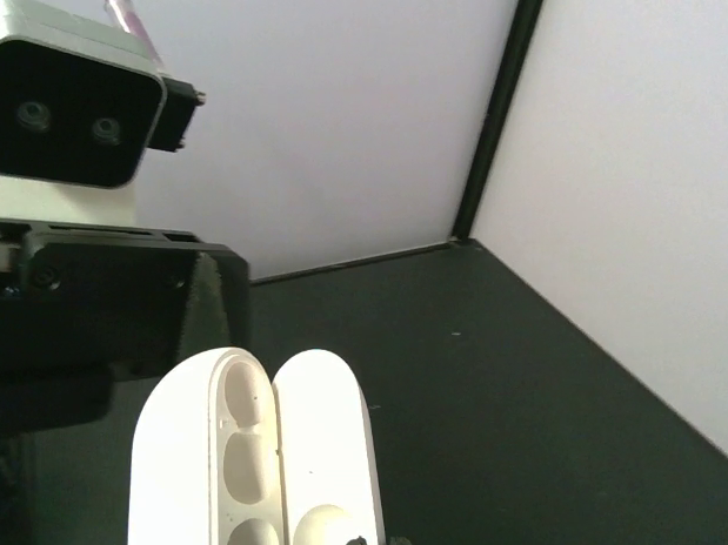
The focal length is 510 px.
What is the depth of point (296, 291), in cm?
74.3
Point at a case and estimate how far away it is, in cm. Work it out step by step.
Position in the image: (255, 478)
Opposite edges: (133, 455), (373, 455)
Size in pixels = 373 - 133 = 240 px
True size ≈ 4.8 cm
Depth = focal length * true size / size in pixels = 510 * 4.8 / 240 = 10.2 cm
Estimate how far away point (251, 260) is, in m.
0.80
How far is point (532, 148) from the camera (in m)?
0.80
